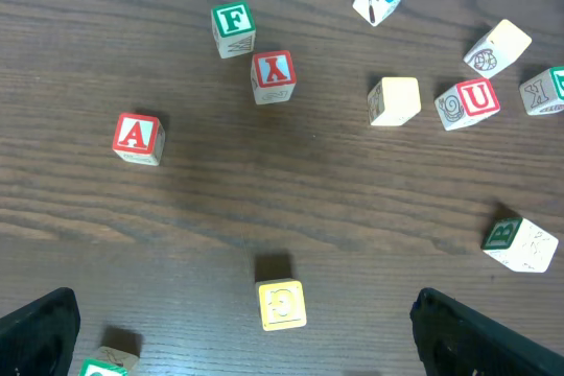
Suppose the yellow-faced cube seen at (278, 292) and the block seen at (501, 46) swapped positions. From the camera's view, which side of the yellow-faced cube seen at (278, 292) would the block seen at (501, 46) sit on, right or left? left
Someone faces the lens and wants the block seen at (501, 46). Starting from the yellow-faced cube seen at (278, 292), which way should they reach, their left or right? left
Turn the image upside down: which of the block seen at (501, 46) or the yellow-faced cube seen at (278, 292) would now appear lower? the block
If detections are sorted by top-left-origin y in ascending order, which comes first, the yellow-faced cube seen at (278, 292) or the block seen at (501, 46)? the block
